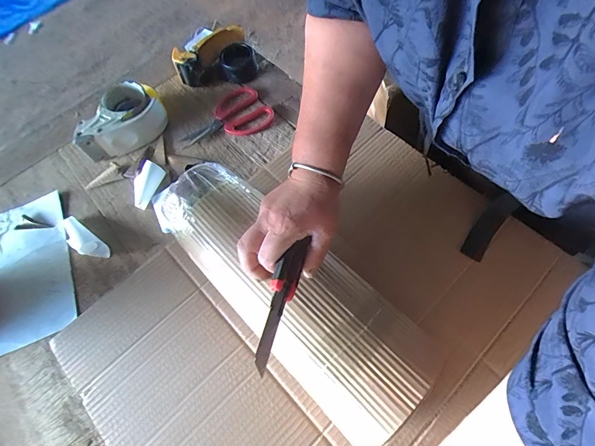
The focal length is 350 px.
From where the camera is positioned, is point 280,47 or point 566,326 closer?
point 566,326

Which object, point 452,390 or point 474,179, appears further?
point 474,179

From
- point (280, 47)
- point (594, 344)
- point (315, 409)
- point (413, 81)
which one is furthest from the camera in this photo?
point (280, 47)

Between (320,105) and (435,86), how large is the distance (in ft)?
0.451

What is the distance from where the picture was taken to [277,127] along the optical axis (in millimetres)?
667

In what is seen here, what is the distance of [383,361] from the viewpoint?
0.362 metres

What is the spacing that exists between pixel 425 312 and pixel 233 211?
310 mm

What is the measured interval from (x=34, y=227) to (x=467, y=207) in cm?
70.9

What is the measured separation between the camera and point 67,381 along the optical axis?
476 mm

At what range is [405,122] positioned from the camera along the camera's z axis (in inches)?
32.94

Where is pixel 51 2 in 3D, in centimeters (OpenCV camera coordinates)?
(-97.6, -87.8, 137.6)

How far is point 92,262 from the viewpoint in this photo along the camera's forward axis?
0.551 meters

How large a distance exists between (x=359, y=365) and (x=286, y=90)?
1.789 ft

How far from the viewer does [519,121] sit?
0.695ft

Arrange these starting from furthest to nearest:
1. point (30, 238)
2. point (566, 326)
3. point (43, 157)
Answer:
point (43, 157) > point (30, 238) > point (566, 326)

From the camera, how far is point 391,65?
12.35 inches

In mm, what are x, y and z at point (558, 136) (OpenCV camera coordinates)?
(147, -49, 195)

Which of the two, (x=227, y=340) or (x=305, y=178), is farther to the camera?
(x=227, y=340)

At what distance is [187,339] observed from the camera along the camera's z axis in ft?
1.620

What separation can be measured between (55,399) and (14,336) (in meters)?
0.114

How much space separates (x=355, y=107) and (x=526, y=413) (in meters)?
0.311

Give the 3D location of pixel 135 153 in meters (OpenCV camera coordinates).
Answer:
(-0.306, -0.130, 0.652)

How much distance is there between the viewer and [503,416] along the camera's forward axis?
1.010 ft
